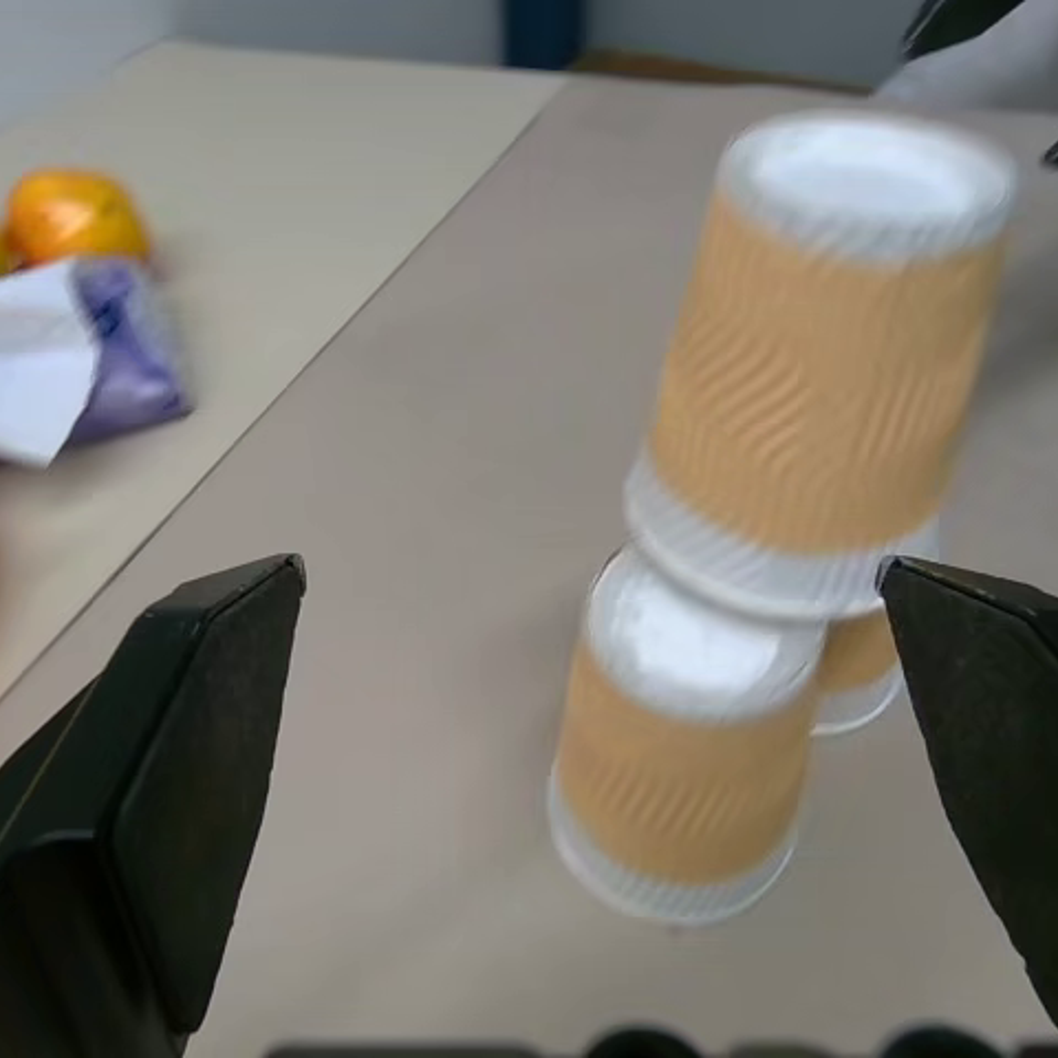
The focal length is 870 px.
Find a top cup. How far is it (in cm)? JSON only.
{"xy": [827, 362], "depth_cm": 15.0}
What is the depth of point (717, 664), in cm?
18.0
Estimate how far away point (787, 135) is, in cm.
15.8
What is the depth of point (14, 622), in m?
0.30
